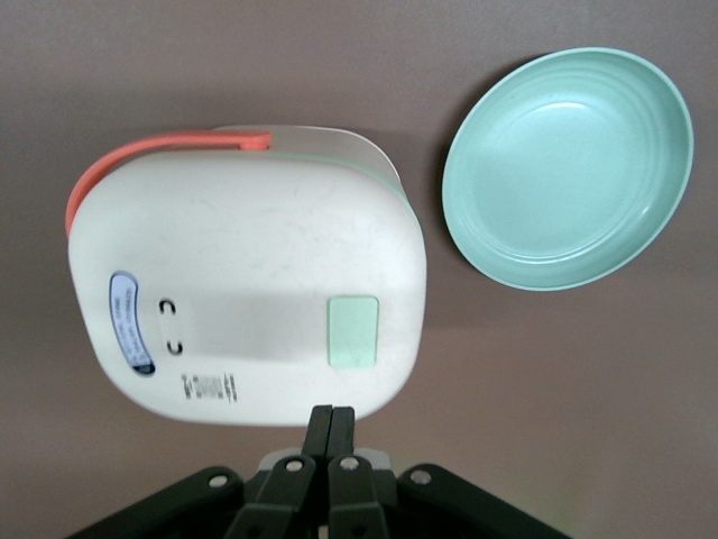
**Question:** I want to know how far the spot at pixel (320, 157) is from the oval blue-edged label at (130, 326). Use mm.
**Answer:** ~130 mm

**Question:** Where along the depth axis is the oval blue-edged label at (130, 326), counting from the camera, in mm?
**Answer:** The oval blue-edged label at (130, 326) sits about 220 mm away.

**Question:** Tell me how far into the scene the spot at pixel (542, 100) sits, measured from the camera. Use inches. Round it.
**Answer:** Approximately 13 in.

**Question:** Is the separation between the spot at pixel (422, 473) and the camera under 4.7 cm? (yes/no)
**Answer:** no

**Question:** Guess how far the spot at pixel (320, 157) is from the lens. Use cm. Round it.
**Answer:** The depth is 22 cm.

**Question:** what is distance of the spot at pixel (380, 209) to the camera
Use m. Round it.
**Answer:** The spot at pixel (380, 209) sits about 0.21 m away.

